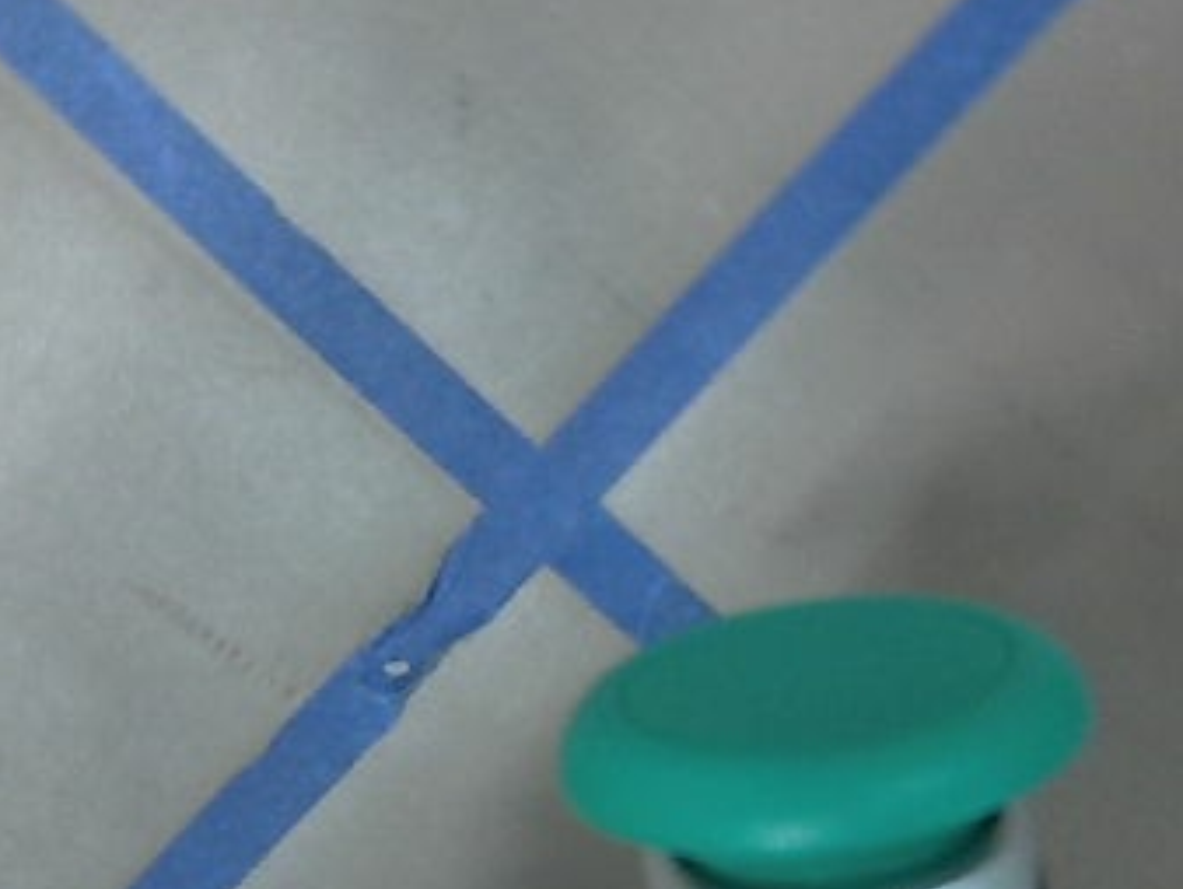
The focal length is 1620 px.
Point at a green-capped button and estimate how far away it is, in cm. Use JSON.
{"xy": [834, 743], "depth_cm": 12.2}
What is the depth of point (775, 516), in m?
0.203
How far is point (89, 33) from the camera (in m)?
0.191
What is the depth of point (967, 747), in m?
0.120
